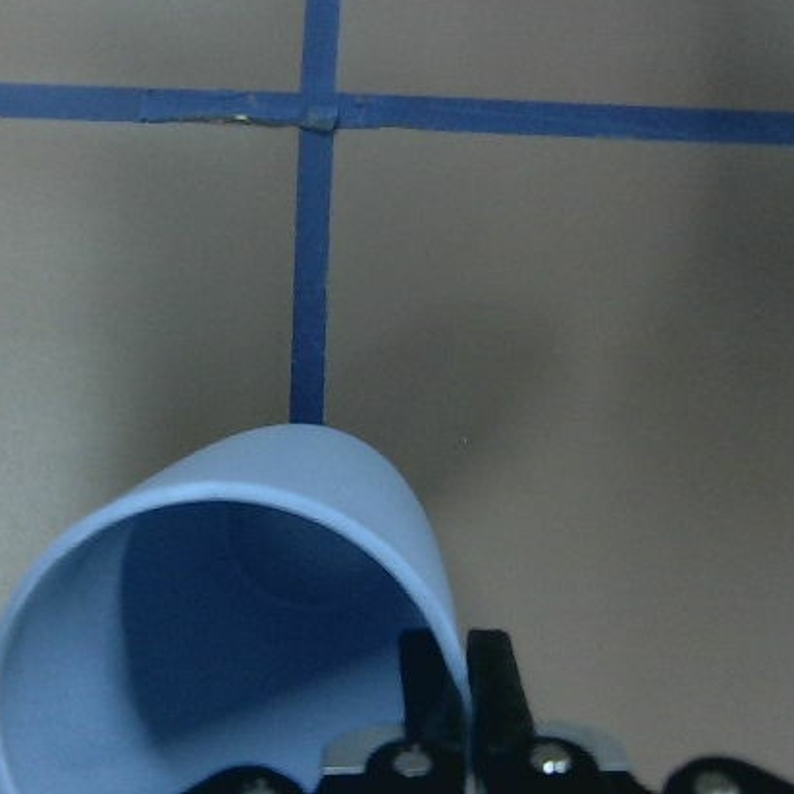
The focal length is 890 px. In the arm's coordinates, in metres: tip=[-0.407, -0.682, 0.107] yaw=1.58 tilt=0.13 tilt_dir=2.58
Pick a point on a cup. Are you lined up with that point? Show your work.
Cup: pixel (211, 623)
Where the gripper would land: (406, 557)
Gap right in the image ≈ -0.052 m
Gap up in the image ≈ -0.006 m
Image right, in the arm's axes = (cos(yaw), sin(yaw)) = (cos(1.58), sin(1.58)) = (-0.009, 1.000)
Image up, in the arm's axes = (-sin(yaw), cos(yaw)) = (-1.000, -0.009)
Move = gap right · image right + gap up · image up = -0.052 · (-0.009, 1.000) + (-0.006) · (-1.000, -0.009) = (0.006, -0.052) m
New position = tip + move = (-0.407, -0.682) + (0.006, -0.052) = (-0.401, -0.734) m
Length of the move = √(0.006² + (-0.052)²) = 0.052 m
Lined up (within 0.02 m)? 0.052 ≥ 0.02, so no
